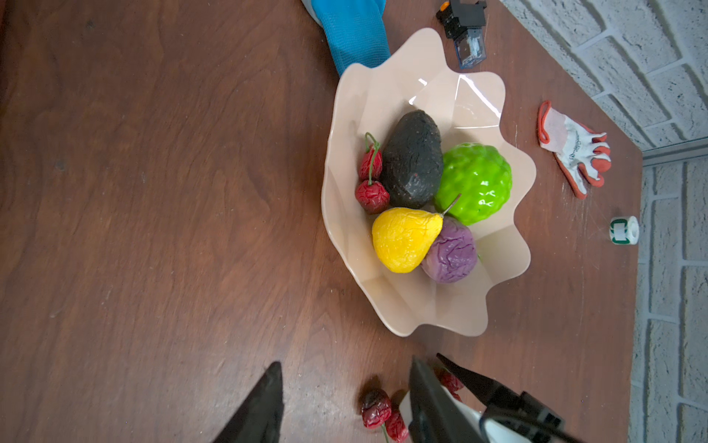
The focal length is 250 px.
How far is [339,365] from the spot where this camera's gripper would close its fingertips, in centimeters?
16.5

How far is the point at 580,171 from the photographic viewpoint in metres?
0.471

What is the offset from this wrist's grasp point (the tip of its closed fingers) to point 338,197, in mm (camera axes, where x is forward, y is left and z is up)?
(108, 7, 75)

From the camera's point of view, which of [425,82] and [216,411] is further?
[425,82]

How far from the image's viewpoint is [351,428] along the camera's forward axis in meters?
0.247

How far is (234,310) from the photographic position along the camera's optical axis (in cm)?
20.3

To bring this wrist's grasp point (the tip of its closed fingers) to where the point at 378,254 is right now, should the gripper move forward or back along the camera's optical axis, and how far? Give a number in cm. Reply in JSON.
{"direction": "forward", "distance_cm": 12.6}

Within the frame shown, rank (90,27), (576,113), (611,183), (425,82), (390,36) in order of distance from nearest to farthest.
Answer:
(90,27) → (425,82) → (390,36) → (576,113) → (611,183)

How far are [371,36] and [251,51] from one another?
0.119 m

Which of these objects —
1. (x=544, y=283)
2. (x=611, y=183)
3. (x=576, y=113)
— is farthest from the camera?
(x=611, y=183)

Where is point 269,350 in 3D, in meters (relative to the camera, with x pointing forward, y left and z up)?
(0.215, 0.067, -0.098)

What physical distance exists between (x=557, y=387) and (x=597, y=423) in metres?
0.169

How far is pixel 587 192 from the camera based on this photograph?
0.490 m

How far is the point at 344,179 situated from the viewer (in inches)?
8.35

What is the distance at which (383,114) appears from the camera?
0.239 metres

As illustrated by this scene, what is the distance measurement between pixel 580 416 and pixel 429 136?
574mm

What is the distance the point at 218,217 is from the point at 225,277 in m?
0.045

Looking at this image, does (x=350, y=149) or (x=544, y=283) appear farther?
(x=544, y=283)

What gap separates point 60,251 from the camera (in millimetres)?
160

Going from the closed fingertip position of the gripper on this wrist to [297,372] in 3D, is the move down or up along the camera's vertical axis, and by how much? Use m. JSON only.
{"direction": "down", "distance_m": 0.069}

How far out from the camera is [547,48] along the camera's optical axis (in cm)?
46.6

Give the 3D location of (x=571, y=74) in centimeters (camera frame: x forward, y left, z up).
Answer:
(50.6, -45.3, 29.4)

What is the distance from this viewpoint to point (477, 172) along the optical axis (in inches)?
8.94

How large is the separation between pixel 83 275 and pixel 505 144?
389mm

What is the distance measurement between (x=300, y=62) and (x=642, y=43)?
630 millimetres

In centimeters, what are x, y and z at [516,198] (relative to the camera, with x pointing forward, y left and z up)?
(29.2, -19.8, 3.4)

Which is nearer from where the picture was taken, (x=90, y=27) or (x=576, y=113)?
(x=90, y=27)
